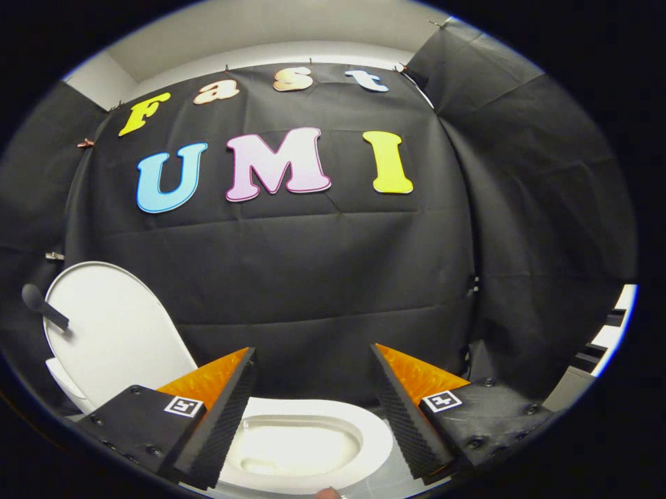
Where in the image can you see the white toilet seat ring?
[374,434]

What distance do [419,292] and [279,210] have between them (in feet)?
1.998

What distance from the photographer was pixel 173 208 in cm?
62.5

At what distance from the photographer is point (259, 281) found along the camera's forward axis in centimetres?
68.5

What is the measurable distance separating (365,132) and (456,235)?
2.032 ft

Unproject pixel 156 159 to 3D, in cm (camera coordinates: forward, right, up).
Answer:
(60.7, -69.4, 42.7)

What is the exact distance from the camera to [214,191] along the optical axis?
2.187 ft

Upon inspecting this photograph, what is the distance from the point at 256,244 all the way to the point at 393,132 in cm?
77.9

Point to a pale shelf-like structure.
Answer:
[608, 335]

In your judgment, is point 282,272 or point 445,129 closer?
point 282,272

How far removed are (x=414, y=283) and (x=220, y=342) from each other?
742 millimetres

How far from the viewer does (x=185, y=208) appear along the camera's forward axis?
0.642 metres

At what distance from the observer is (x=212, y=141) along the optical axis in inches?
26.35

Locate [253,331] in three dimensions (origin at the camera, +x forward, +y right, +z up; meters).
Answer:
(0.670, -0.262, -0.318)

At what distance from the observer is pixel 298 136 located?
0.735 m

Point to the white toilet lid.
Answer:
(113, 333)

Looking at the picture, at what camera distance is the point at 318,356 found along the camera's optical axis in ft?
2.316

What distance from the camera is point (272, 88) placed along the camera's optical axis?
2.397 ft

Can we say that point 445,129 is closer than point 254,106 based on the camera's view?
No

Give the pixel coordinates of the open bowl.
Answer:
(297, 446)

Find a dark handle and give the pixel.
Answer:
(44, 305)
